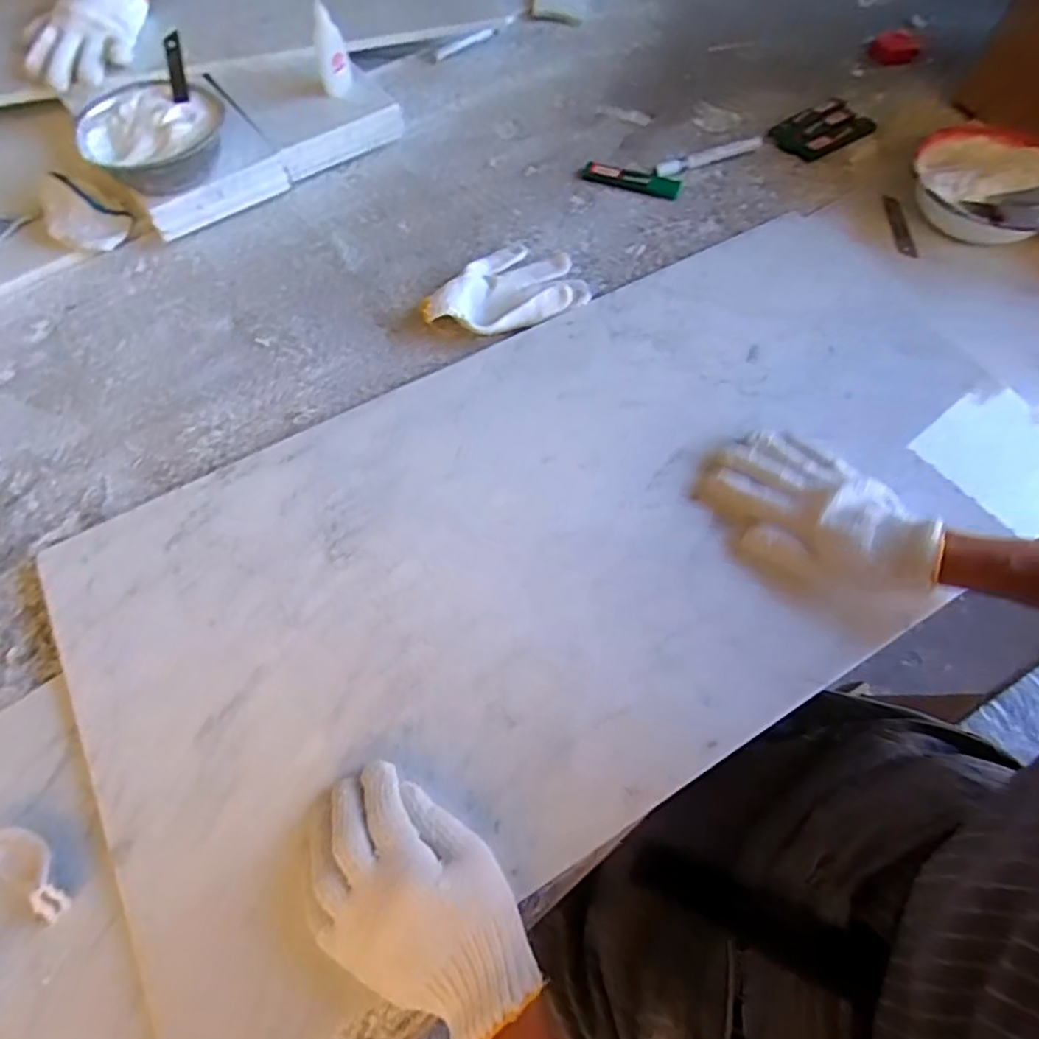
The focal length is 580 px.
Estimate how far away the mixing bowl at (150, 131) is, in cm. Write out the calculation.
Opposite edges: (75, 138), (221, 138)
True span across the view ≈ 15.6 cm
Span in the image = 221 − 75 = 146 px
Distance = focal length × true span ÷ span in the image = 580 × 15.6 ÷ 146 = 62.0 cm
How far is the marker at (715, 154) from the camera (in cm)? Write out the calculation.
Opposite edges: (655, 173), (764, 139)
True span across the view ≈ 13.6 cm
Span in the image = √((764 − 655)² + (173 − 139)²) = 114 px
Distance = focal length × true span ÷ span in the image = 580 × 13.6 ÷ 114 = 69.2 cm
